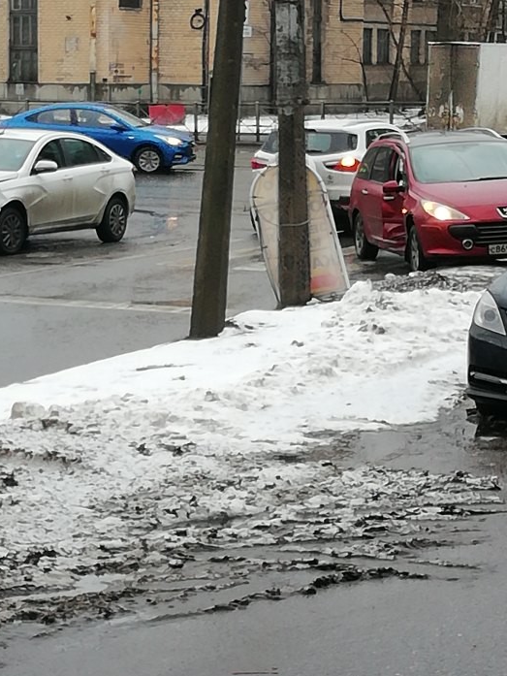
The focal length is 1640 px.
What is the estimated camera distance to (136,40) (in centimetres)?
5434

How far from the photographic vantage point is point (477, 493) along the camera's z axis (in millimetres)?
8243

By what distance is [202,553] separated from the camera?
7097mm

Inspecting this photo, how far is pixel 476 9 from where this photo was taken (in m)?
57.6

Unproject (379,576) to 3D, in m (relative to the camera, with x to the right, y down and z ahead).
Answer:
(0.52, 0.98, 6.75)

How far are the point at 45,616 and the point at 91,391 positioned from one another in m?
4.65

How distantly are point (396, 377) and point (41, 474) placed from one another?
12.1ft

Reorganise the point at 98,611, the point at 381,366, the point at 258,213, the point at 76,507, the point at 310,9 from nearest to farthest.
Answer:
the point at 98,611 → the point at 76,507 → the point at 381,366 → the point at 258,213 → the point at 310,9

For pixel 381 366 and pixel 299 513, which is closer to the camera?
pixel 299 513

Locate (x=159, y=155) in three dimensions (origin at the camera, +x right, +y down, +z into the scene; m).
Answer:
(-2.10, -4.07, 36.66)

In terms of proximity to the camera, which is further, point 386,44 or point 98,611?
point 386,44

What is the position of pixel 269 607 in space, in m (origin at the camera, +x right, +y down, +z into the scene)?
(0.06, 1.05, 6.37)

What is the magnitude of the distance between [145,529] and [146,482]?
83cm

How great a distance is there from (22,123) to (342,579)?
3052 cm

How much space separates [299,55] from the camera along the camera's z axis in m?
14.8

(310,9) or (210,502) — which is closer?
(210,502)

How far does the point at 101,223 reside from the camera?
75.6ft

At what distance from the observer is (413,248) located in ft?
62.8

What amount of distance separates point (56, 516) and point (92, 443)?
4.75ft

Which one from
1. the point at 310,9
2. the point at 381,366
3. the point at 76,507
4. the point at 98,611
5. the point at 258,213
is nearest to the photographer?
the point at 98,611

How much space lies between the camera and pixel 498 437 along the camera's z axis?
9.60 metres

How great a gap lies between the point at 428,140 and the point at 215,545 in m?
14.0

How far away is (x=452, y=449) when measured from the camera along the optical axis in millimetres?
9338
